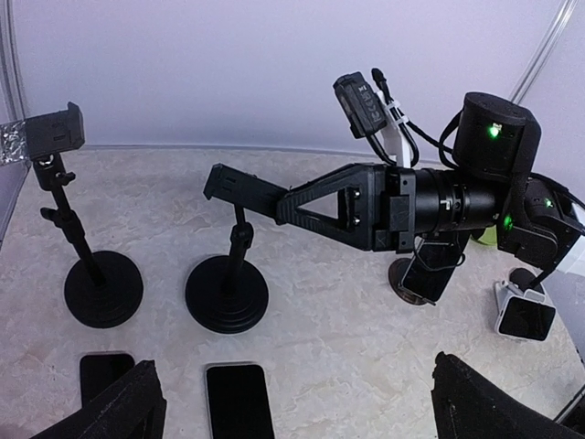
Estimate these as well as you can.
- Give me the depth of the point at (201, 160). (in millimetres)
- 592 mm.
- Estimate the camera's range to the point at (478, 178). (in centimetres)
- 24.7 cm.
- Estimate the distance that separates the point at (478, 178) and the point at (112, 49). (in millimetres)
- 567 mm.
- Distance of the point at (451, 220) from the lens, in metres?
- 0.251 m.
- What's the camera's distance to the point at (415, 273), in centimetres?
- 47.0 cm.
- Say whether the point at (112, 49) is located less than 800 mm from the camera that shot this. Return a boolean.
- True
